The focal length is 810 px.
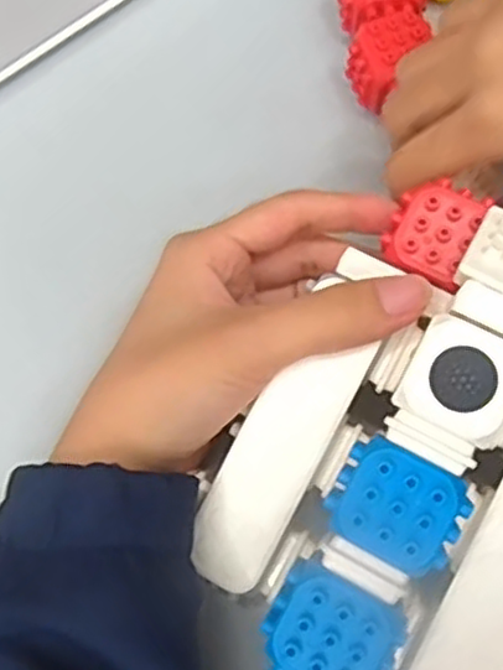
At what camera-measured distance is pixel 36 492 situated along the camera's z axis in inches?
10.04

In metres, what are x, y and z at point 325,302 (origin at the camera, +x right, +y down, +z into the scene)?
(0.023, -0.010, 0.251)

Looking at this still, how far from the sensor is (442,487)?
0.728 ft

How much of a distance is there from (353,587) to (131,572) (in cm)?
6.3

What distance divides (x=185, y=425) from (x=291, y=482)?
0.042 metres

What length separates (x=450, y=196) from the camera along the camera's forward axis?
269 mm

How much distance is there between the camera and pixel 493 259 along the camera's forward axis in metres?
0.234

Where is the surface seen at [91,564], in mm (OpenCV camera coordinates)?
(-46, 66, 234)

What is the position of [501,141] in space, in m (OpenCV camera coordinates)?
(0.082, -0.064, 0.266)

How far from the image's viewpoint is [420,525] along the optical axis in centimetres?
22.2

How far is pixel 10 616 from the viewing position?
0.235 metres

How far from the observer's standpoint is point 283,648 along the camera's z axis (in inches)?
8.90

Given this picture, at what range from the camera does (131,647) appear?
0.227m

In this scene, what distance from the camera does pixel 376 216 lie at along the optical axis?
0.295 metres

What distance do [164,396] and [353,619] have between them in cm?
8.6
